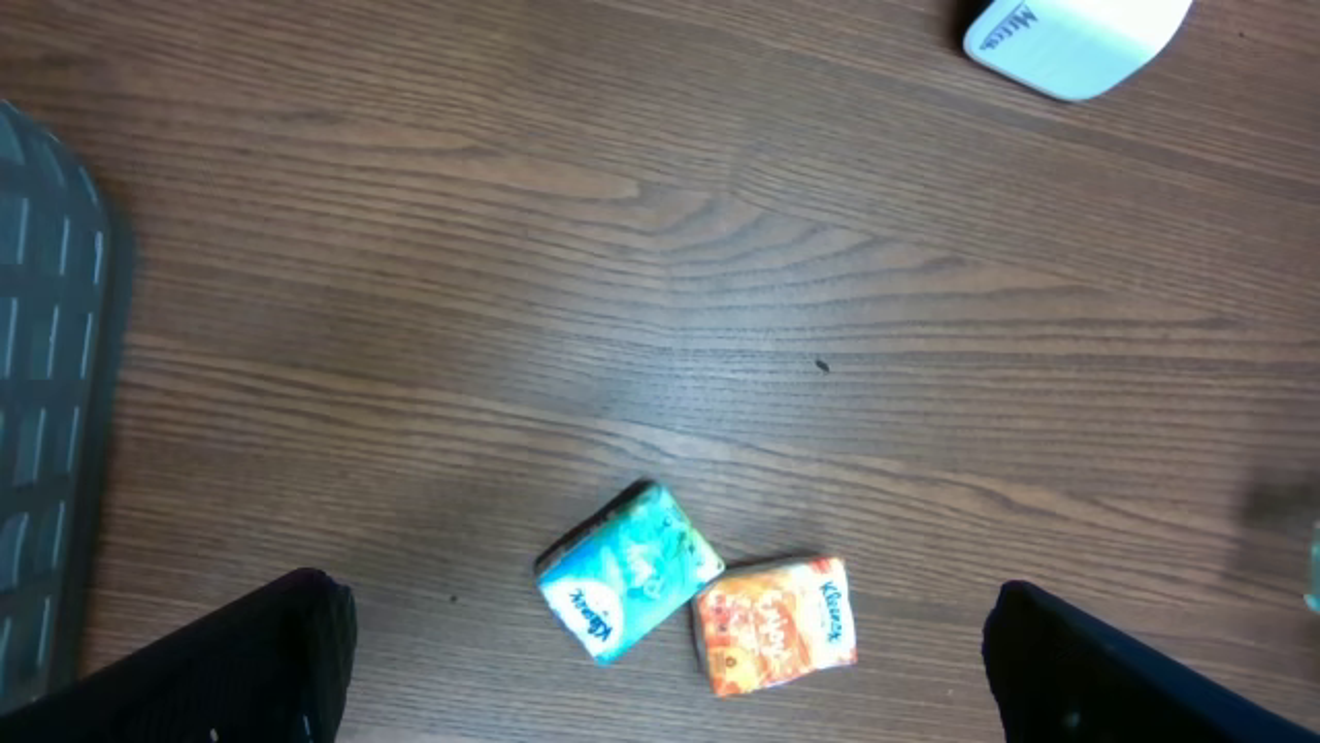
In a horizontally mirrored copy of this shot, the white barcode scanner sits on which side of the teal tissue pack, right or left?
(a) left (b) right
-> a
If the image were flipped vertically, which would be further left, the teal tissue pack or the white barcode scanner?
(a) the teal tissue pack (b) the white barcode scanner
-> a
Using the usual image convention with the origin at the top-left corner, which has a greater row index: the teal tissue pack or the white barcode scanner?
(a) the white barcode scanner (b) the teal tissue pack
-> b
